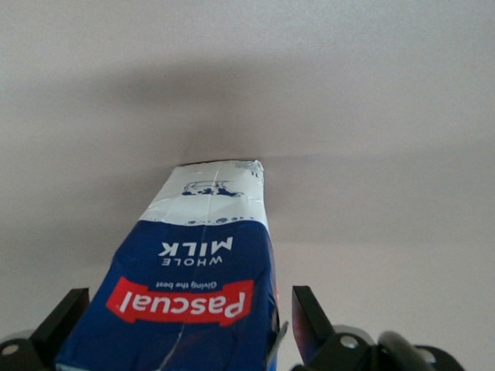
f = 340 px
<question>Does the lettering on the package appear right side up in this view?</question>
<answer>No, it's upside down.</answer>
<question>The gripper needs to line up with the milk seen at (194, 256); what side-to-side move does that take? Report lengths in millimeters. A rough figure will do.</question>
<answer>2 to the right</answer>
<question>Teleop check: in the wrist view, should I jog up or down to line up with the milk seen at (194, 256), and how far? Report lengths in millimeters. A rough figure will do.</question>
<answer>19 up</answer>
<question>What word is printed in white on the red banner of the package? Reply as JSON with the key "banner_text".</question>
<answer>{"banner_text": "Pascual"}</answer>
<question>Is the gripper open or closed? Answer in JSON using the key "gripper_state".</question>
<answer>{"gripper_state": "open"}</answer>
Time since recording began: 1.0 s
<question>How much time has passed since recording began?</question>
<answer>1.0 s has passed since recording began.</answer>
